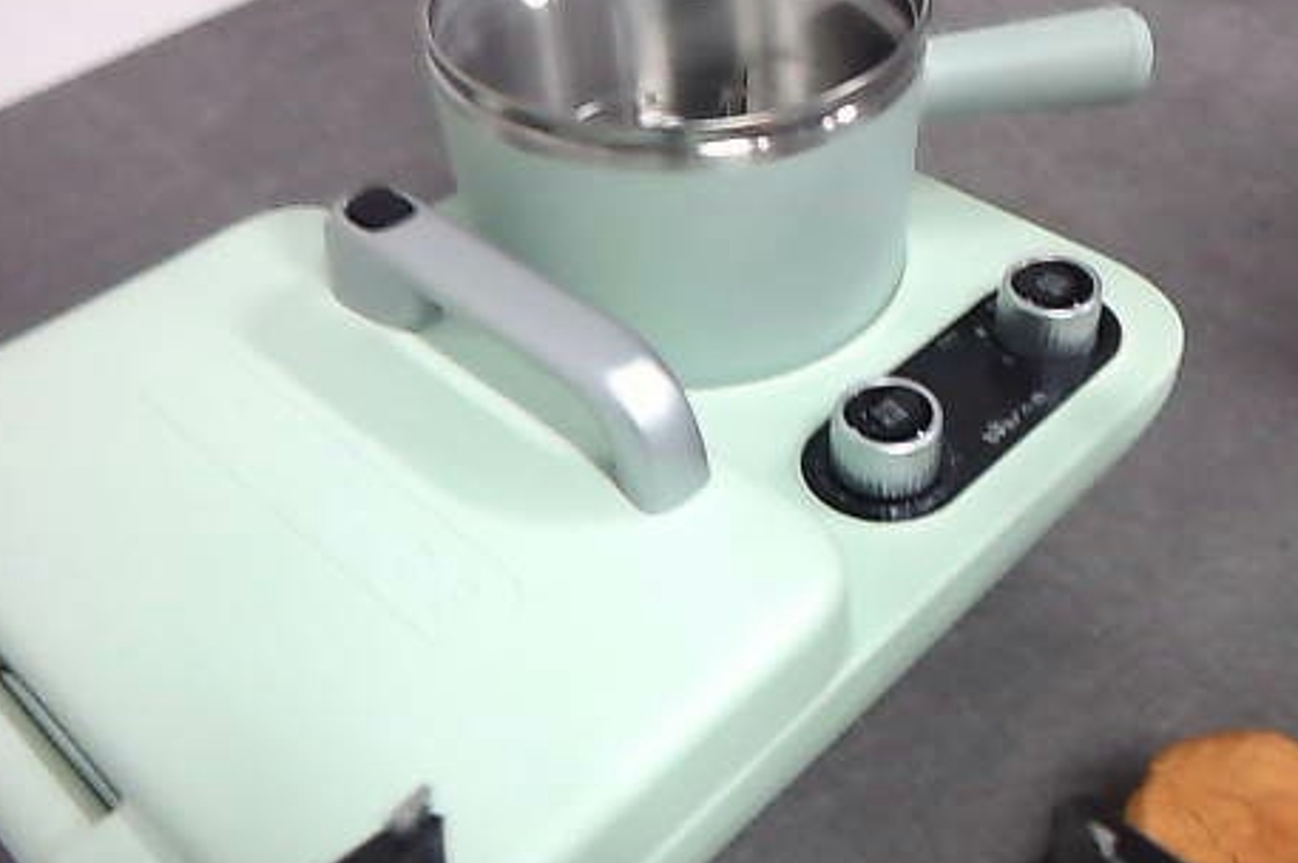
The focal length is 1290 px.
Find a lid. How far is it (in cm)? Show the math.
Position in the image: (668, 21)
Opposite edges: (427, 7), (924, 7)
Size in pixels = 924 - 427 = 497 px
Real size ≈ 15.2 cm
Depth = focal length × real size / size in pixels = 1290 × 15.2 / 497 = 39.5 cm
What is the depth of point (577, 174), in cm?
36.3
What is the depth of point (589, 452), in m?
0.354
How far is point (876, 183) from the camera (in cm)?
39.2
